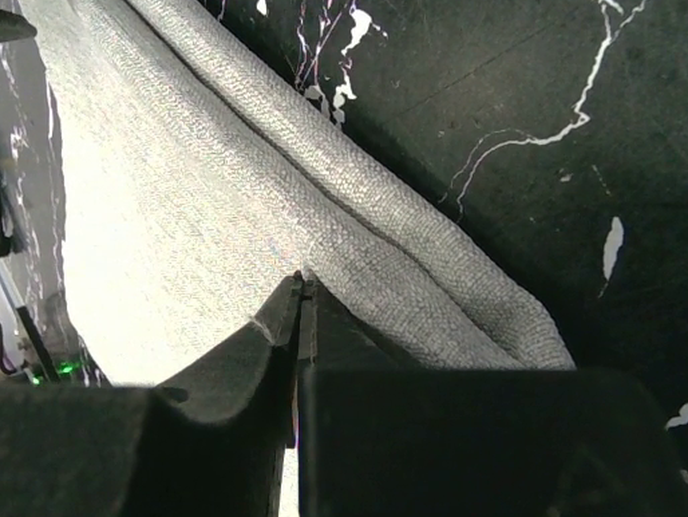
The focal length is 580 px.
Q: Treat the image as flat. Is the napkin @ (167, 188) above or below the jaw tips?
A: above
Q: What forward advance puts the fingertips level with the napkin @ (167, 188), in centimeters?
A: 5.9
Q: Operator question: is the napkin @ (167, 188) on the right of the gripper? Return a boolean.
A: false
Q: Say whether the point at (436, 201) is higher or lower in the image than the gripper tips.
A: higher
